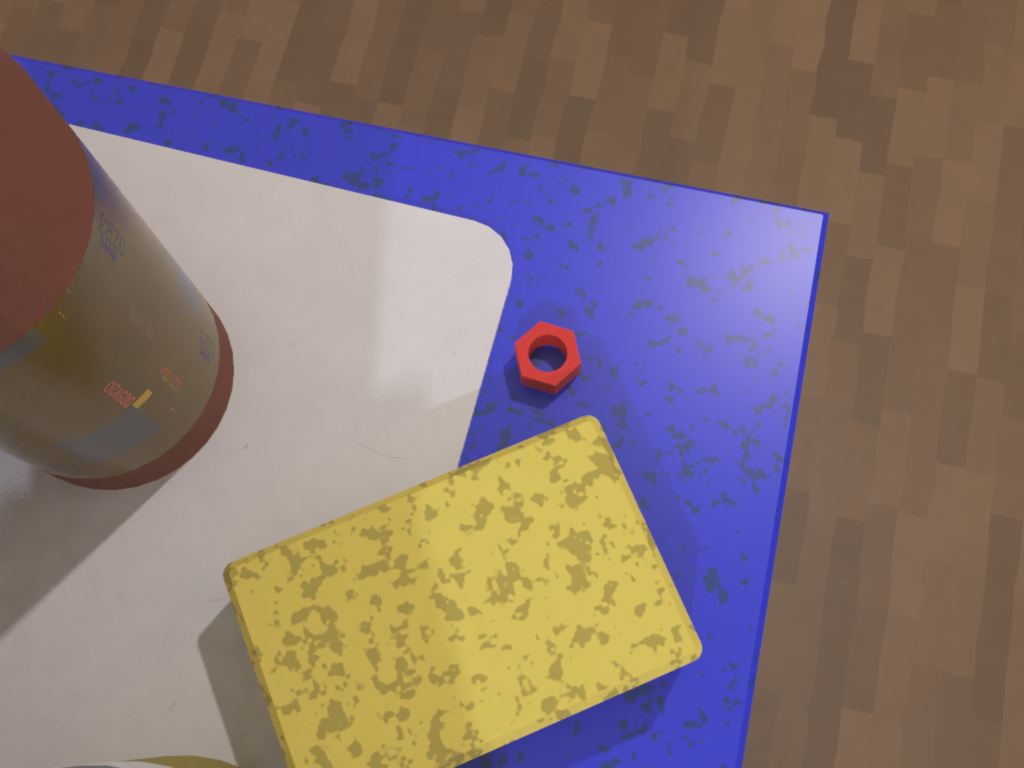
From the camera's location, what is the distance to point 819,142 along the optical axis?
3.717 feet

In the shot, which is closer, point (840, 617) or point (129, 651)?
point (129, 651)

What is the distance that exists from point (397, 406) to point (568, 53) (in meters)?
0.943

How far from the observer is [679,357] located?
0.303 metres

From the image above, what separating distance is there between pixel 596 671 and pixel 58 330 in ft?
0.446

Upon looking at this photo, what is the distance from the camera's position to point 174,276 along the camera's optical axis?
256 mm

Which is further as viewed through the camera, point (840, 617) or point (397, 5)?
point (397, 5)

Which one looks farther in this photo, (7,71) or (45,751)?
(45,751)

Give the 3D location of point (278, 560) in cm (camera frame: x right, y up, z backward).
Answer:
(-5.5, -4.1, -26.1)

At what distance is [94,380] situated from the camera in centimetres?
22.8

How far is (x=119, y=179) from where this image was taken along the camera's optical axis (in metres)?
0.319

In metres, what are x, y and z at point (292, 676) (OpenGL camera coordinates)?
(-0.050, -0.067, -0.254)

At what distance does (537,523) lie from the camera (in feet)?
0.861

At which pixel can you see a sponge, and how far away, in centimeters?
[462,610], 25.7 centimeters

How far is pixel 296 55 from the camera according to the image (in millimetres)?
1173

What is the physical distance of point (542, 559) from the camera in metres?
0.260

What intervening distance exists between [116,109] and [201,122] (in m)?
0.026
